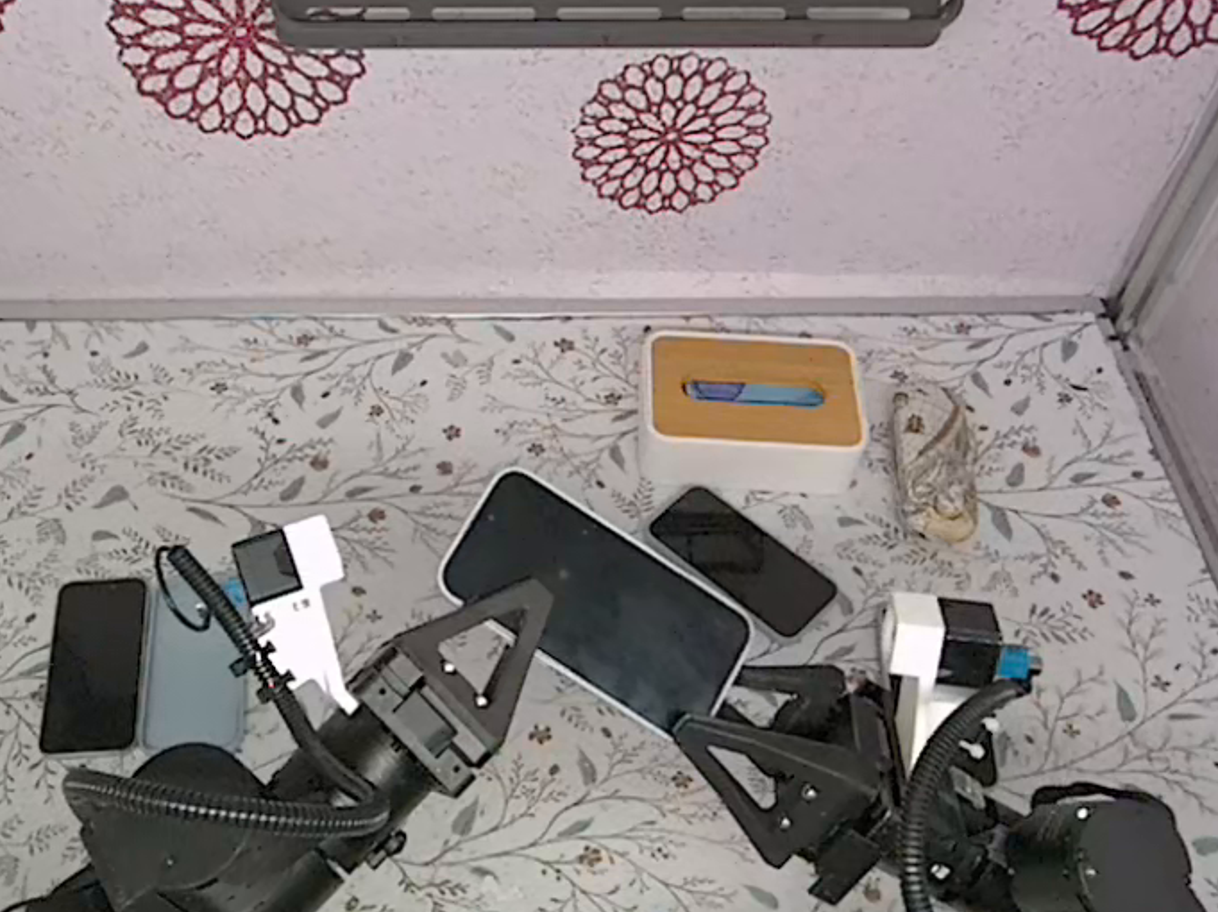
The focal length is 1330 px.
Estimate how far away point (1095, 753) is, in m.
0.963
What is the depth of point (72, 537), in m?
1.077
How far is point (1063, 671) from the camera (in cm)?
100.6
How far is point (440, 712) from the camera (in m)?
0.583
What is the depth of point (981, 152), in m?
1.163
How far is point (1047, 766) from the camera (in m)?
0.959
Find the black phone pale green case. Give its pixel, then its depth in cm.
(92, 700), 97.6 cm
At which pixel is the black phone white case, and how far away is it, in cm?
(625, 610), 63.9 cm
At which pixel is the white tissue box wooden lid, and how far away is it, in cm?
(784, 415), 108.3 cm
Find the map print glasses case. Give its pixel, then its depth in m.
(936, 449), 1.095 m
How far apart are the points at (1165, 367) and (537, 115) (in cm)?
64.9
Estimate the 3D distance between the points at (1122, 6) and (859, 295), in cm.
33.5
